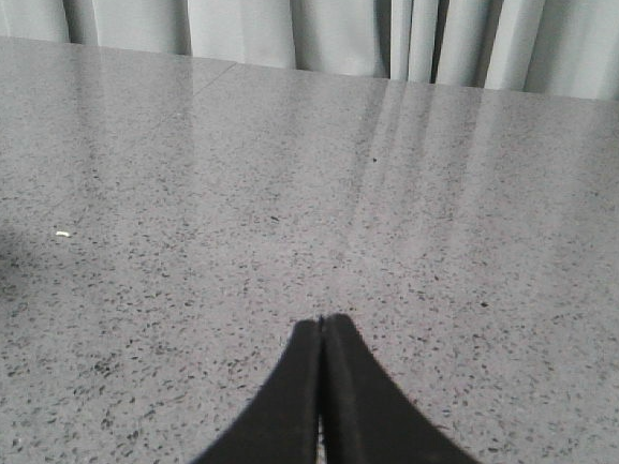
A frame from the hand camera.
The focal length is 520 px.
- What's the depth to pixel (138, 137)?
A) 4.4 centimeters
B) 9.2 centimeters
C) 40.9 centimeters
D) 19.4 centimeters
- C
- How far away does pixel (544, 216) sit from the point where this was shot?
A) 33.6 centimeters
B) 207.3 centimeters
C) 113.0 centimeters
D) 61.6 centimeters
- A
- Quick one: depth of pixel (581, 429)?
A) 6.4 centimeters
B) 19.4 centimeters
C) 33.6 centimeters
D) 11.2 centimeters
- B
